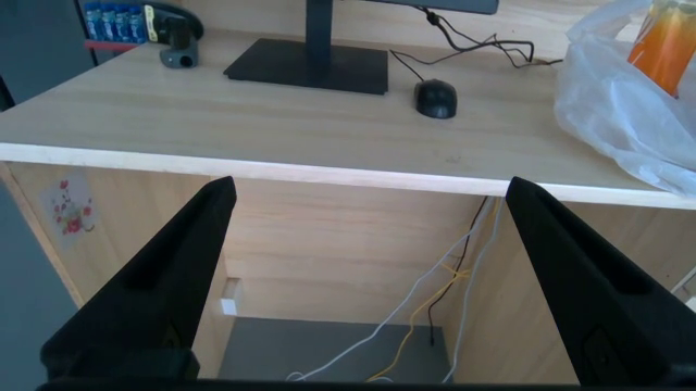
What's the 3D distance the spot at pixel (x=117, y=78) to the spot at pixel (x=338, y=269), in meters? ~0.785m
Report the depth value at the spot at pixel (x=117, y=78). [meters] ~0.453m
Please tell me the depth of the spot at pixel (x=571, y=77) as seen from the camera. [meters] ~0.409m
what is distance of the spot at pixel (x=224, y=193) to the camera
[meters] ~0.118m
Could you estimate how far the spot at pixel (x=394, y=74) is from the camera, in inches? ~22.1in
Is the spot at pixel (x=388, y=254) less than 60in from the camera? yes
